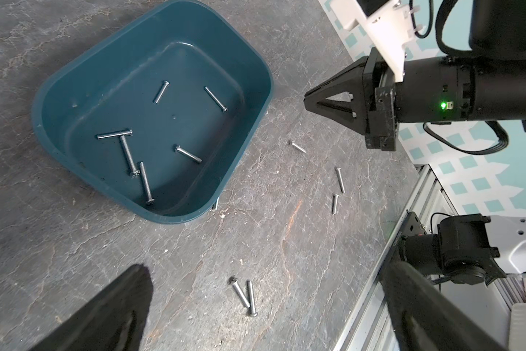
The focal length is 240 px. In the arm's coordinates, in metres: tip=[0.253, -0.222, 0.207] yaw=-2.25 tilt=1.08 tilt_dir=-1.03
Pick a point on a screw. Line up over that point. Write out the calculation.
Screw: at (233, 280)
Spot straight below the gripper: (156, 284)
Gap right in the picture ≈ 0.084 m
Gap up in the picture ≈ 0.005 m
Picture right, in the arm's axes = (cos(yaw), sin(yaw)) = (cos(-2.25), sin(-2.25)) = (-0.628, -0.778)
Picture up, in the arm's axes = (-sin(yaw), cos(yaw)) = (0.778, -0.628)
Move = gap right × picture right + gap up × picture up = 0.084 × (-0.628, -0.778) + 0.005 × (0.778, -0.628) = (-0.049, -0.068) m
Goal = tip + move = (0.253, -0.222) + (-0.049, -0.068) = (0.204, -0.290) m
Distance to move = √((-0.049)² + (-0.068)²) = 0.084 m
Lined up to begin with (within 0.02 m)? 0.084 ≥ 0.02, so no
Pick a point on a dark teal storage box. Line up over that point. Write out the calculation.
Dark teal storage box: at (179, 45)
Spot straight below the gripper: (156, 284)
Gap right in the picture ≈ -0.027 m (as if seen from straight overhead; perspective puts the point's pixel right of the landing spot)
Gap up in the picture ≈ 0.276 m
Picture right, in the arm's axes = (cos(yaw), sin(yaw)) = (cos(-2.25), sin(-2.25)) = (-0.628, -0.778)
Picture up, in the arm's axes = (-sin(yaw), cos(yaw)) = (0.778, -0.628)
Move = gap right × picture right + gap up × picture up = -0.027 × (-0.628, -0.778) + 0.276 × (0.778, -0.628) = (0.232, -0.152) m
Goal = tip + move = (0.253, -0.222) + (0.232, -0.152) = (0.485, -0.374) m
Distance to move = √(0.232² + (-0.152)²) = 0.277 m
Lined up to begin with (within 0.02 m)? 0.277 ≥ 0.02, so no
